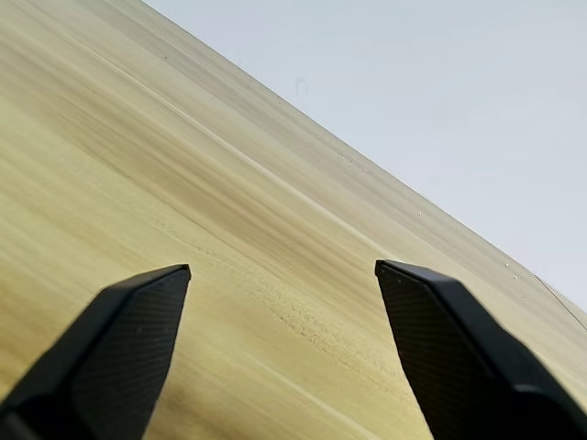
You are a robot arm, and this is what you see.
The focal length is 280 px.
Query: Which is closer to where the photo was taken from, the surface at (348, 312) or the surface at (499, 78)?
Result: the surface at (348, 312)
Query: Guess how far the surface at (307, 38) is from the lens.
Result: approximately 47.1 centimetres
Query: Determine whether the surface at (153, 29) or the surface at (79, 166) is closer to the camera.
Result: the surface at (79, 166)
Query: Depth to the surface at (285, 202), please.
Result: approximately 25.4 centimetres
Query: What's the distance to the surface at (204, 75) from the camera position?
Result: approximately 39.0 centimetres
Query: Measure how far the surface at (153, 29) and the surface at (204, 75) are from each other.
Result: approximately 12.4 centimetres
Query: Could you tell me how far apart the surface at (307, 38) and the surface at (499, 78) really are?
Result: approximately 31.4 centimetres
